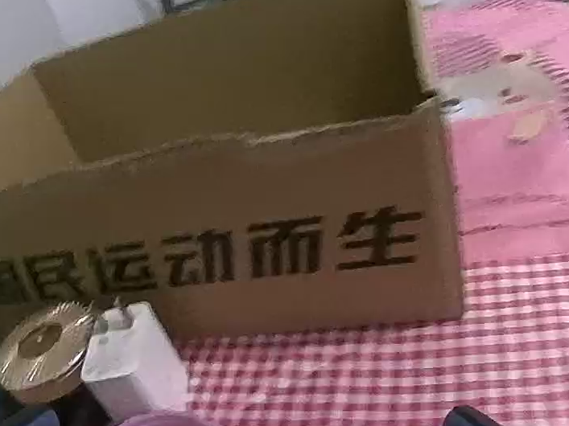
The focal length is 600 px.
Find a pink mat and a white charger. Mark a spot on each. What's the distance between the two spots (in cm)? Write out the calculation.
Pink mat: pixel (521, 157), depth ≈ 33.6 cm
White charger: pixel (135, 370), depth ≈ 23.4 cm
Difference across the image ≈ 23.9 cm
Depth difference = 33.6 - 23.4 = 10.2 cm
Total distance = sqrt(difference across the image^2 + depth difference^2) = sqrt(23.9^2 + 10.2^2) = 26.0 cm
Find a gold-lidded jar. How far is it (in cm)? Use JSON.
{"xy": [43, 354], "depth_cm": 26.5}
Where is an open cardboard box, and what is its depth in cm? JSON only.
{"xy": [240, 230], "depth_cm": 24.5}
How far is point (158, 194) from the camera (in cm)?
23.8
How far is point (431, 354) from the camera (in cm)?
25.1
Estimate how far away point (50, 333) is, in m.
0.27
